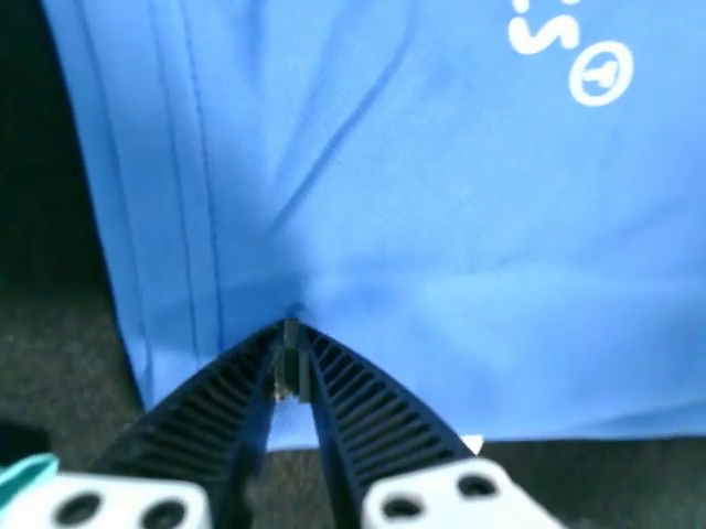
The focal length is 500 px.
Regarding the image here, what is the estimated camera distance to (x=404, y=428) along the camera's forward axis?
92 millimetres

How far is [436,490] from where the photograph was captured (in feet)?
0.25

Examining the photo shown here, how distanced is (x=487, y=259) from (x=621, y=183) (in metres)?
0.04

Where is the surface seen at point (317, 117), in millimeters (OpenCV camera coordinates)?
(-6, -37, 131)

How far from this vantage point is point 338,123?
132 mm

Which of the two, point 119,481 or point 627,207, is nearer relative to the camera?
point 119,481

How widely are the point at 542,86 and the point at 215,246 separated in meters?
0.10

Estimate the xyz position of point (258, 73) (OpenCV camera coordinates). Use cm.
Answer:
(-2.1, -4.6, 12.6)

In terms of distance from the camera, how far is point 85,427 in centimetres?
15.5

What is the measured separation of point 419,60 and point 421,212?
39 millimetres

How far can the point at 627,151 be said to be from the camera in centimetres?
13.5

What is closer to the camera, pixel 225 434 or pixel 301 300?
pixel 225 434

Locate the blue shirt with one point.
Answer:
(440,200)

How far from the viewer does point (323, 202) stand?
0.446 feet

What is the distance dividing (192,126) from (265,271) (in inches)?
1.68

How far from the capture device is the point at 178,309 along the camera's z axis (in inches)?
5.69

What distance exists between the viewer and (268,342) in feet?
0.40

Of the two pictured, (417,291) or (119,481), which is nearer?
(119,481)
